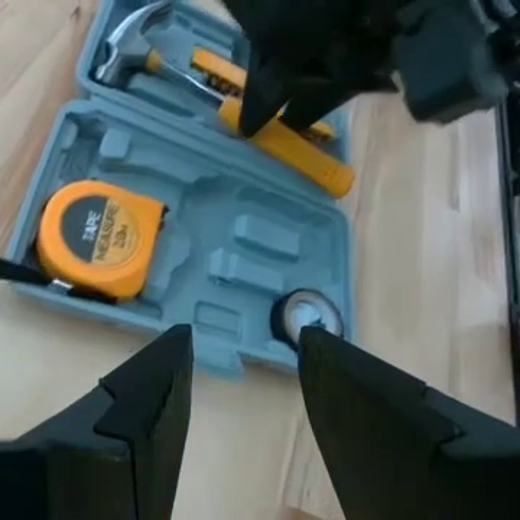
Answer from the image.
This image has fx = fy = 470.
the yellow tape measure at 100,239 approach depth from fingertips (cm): 13.1
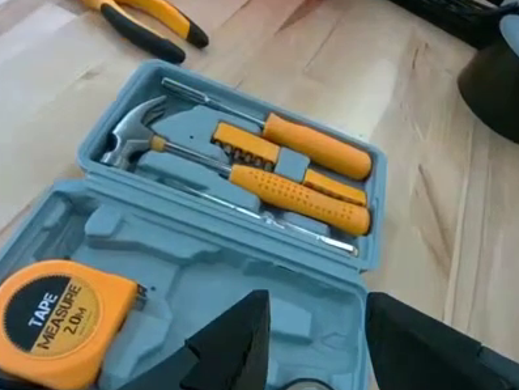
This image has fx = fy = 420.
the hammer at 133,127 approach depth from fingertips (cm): 19.0
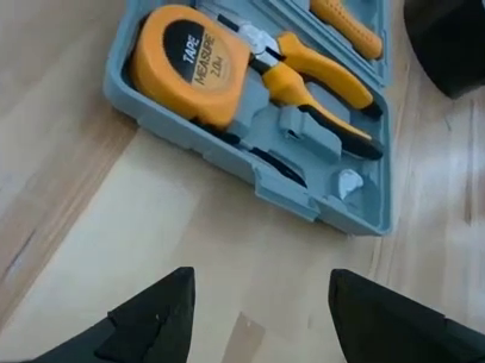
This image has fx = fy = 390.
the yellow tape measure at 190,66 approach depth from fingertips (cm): 10.5
